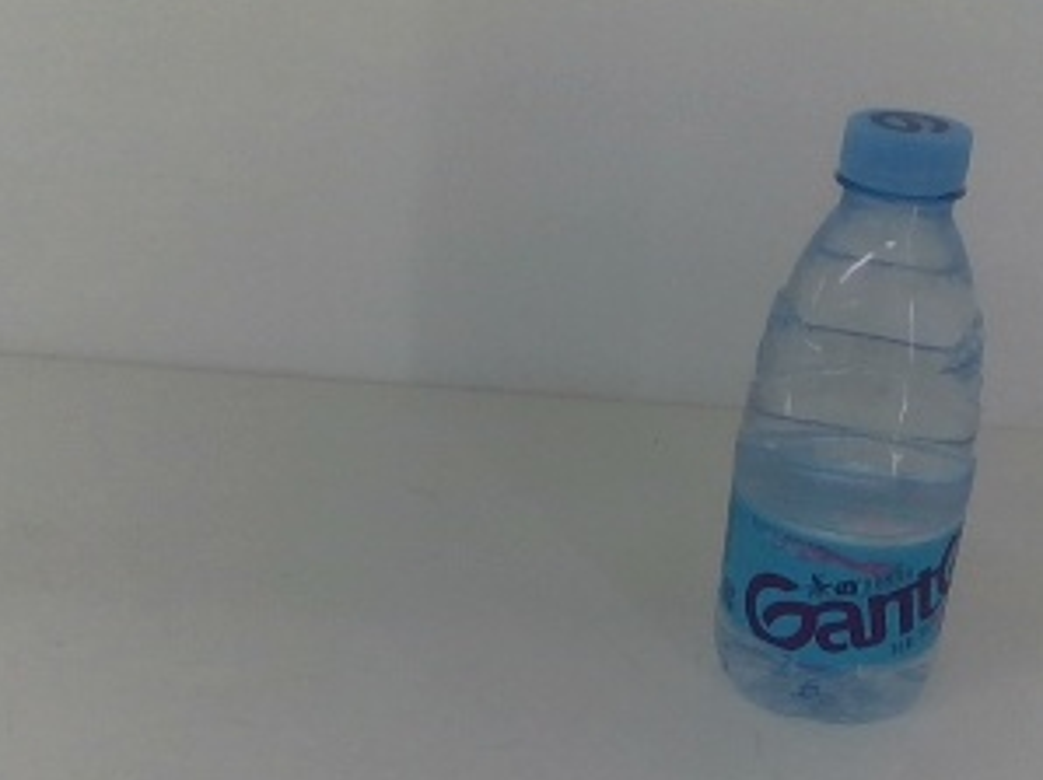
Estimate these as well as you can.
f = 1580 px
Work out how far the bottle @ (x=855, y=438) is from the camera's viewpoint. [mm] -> 406 mm
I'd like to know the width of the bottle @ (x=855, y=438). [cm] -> 5.9 cm
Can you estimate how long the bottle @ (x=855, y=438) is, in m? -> 0.164 m
